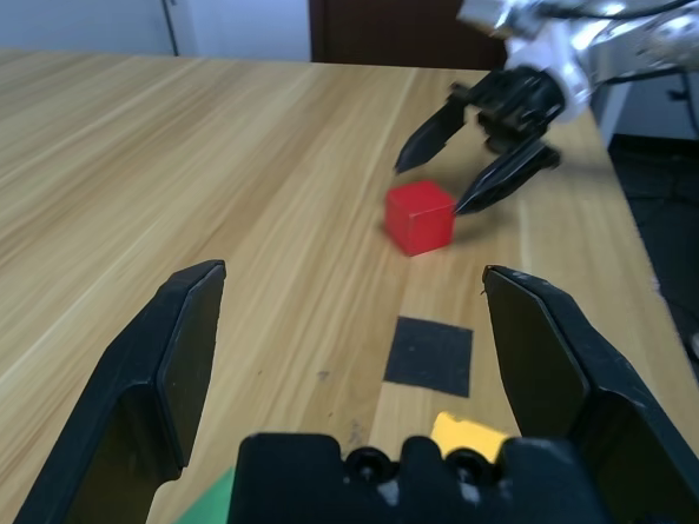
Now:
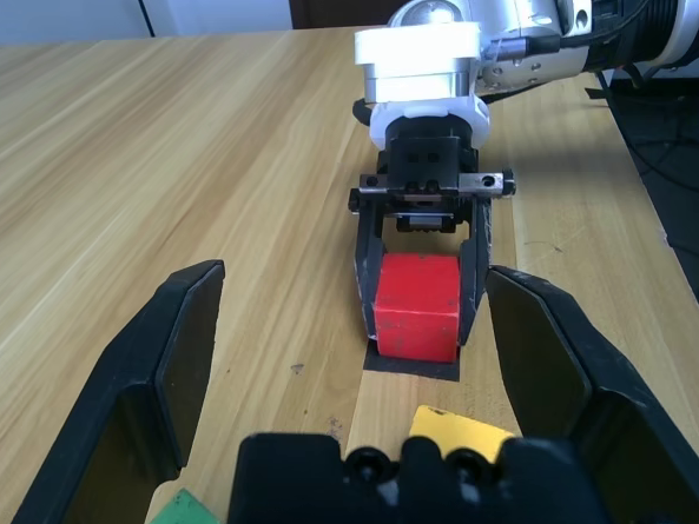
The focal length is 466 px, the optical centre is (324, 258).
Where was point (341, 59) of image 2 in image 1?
[366, 96]
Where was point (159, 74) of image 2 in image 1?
[192, 94]
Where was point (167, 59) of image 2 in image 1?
[200, 80]
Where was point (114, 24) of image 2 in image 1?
[140, 39]
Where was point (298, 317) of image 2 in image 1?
[325, 329]
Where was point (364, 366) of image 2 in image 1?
[385, 376]
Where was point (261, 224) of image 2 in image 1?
[290, 242]
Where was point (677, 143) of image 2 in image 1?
[671, 200]
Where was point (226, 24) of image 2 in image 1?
[247, 48]
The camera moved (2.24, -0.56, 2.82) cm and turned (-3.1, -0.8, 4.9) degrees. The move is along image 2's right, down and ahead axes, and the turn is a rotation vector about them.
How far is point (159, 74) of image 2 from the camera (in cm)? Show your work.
Match in image 1: (192, 94)
Lens distortion: small
Without the rotation = (192, 94) rotated by (3.1, 0.8, -4.9) degrees = (182, 78)
Parallax in x = 182 − 159 = 23 px
Pixels from centre = 182 − 324 = -142 px
Depth = (focal length × move right − pixels from centre × move ahead) / parallax = (466 × 2.24 − (-142) × 2.82) / 23 = (1043.84 − (-400.44)) / 23 = 1444.28 / 23 = 62.8 cm
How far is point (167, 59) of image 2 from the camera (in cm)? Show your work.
Match in image 1: (200, 80)
Lens distortion: small
Without the rotation = (200, 80) rotated by (3.1, 0.8, -4.9) degrees = (188, 63)
Parallax in x = 188 − 167 = 21 px
Pixels from centre = 188 − 324 = -136 px
Depth = (focal length × move right − pixels from centre × move ahead) / parallax = (466 × 2.24 − (-136) × 2.82) / 21 = (1043.84 − (-383.52)) / 21 = 1427.36 / 21 = 68.0 cm
